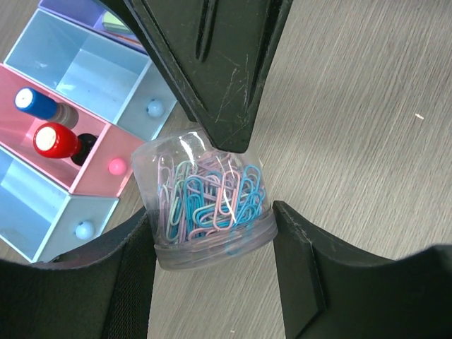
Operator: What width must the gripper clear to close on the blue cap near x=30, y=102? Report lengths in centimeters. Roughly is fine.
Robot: Close to 3 centimetres.
